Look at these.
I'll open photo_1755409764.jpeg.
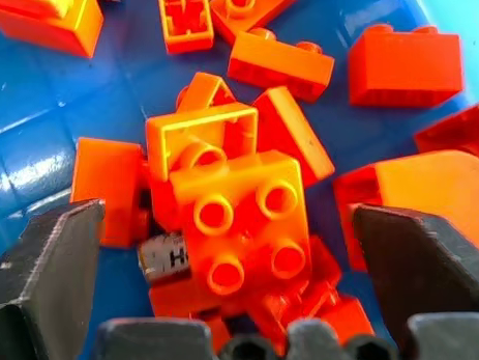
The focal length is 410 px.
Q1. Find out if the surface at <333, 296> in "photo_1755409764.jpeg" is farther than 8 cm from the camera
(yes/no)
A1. Yes

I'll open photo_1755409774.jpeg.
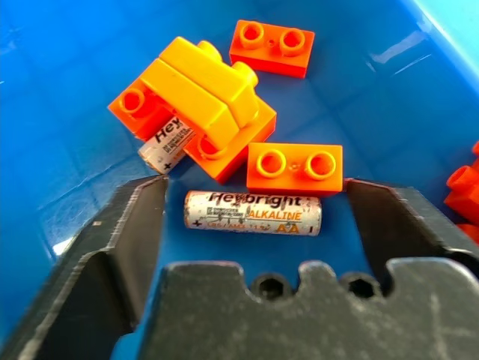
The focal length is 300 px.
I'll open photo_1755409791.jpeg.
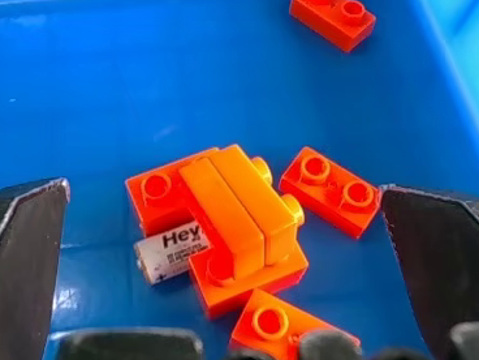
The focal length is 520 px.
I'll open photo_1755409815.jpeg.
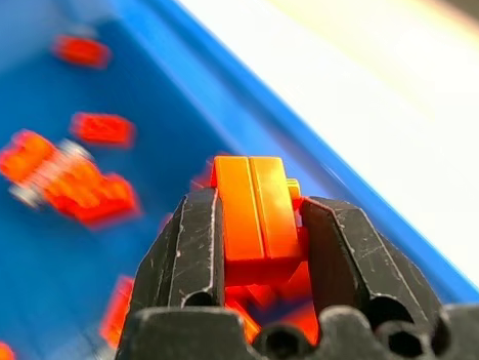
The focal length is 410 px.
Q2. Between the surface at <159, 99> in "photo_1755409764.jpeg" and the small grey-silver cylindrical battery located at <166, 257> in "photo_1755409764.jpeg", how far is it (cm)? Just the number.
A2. 5.6

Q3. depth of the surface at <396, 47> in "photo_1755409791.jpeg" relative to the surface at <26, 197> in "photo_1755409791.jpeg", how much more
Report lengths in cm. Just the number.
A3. 13.8

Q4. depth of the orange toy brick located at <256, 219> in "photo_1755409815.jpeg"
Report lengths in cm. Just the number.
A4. 10.5

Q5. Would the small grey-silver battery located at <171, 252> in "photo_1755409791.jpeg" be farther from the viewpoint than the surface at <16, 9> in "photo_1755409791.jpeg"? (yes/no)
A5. No

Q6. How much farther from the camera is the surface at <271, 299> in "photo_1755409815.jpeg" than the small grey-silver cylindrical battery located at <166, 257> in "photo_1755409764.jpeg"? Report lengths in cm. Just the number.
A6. 8.3

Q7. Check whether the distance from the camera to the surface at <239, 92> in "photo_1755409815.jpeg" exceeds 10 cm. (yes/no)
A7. Yes

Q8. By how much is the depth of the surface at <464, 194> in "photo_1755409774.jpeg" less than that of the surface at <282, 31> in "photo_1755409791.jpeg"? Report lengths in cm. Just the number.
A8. 12.2

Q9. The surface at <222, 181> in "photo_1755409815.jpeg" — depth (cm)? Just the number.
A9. 11.2

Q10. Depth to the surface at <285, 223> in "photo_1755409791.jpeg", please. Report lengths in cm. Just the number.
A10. 13.6

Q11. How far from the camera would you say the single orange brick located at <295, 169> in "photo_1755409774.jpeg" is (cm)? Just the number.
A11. 9.7

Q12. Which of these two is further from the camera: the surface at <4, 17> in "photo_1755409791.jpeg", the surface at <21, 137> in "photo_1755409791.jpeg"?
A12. surface at <4, 17> in "photo_1755409791.jpeg"

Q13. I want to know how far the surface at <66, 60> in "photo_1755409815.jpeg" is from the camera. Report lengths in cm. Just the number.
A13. 30.4

